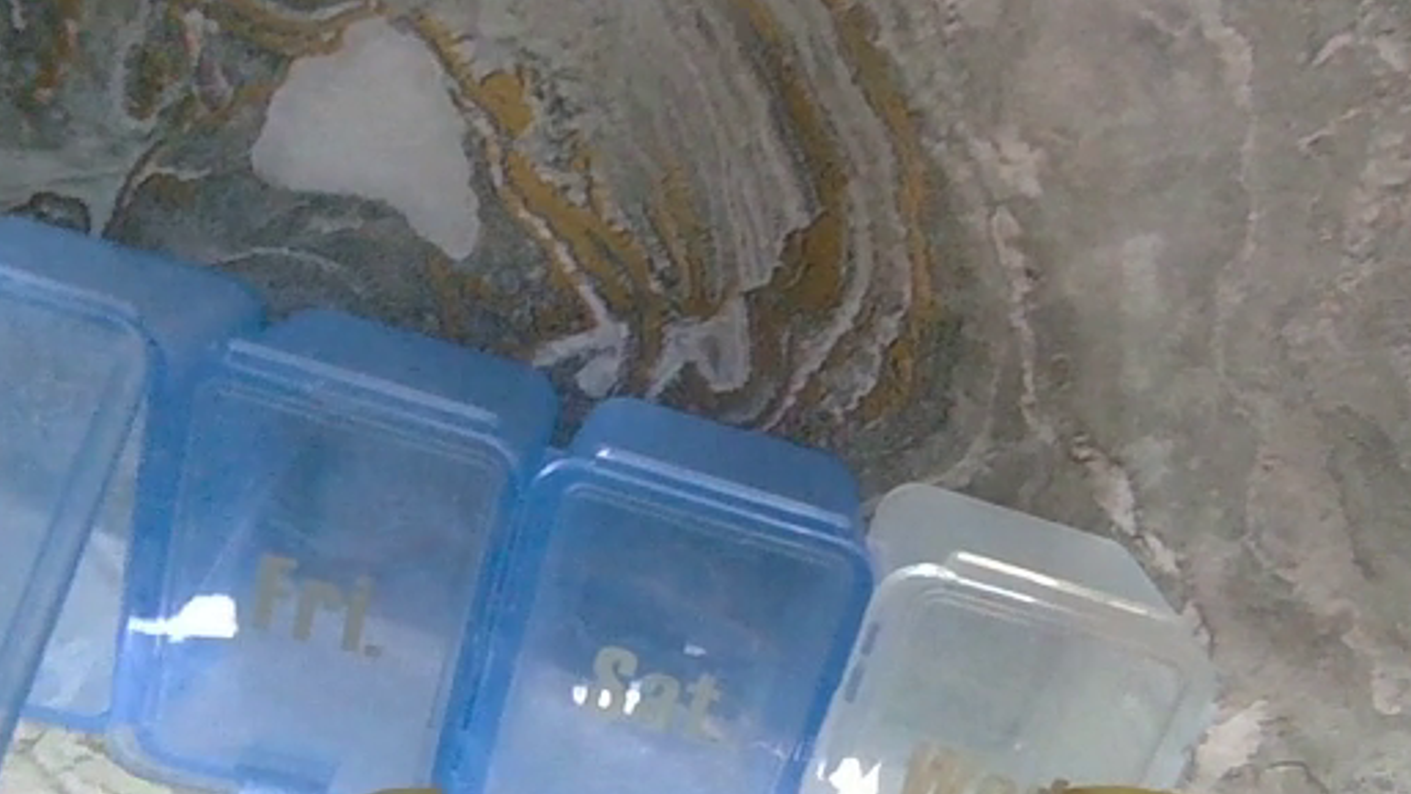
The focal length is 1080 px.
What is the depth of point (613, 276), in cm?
10.0
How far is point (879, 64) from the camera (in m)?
0.093
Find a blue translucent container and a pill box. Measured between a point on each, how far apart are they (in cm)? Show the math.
Blue translucent container: pixel (684, 592), depth ≈ 8.5 cm
Pill box: pixel (1019, 666), depth ≈ 8.6 cm
Offset in the image plane ≈ 2.8 cm
Depth offset = 8.6 - 8.5 = 0.1 cm
Straight-line distance = √(offset in the image plane² + depth offset²) = √(2.8² + 0.1²) = 2.8 cm
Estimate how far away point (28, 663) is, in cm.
8.6
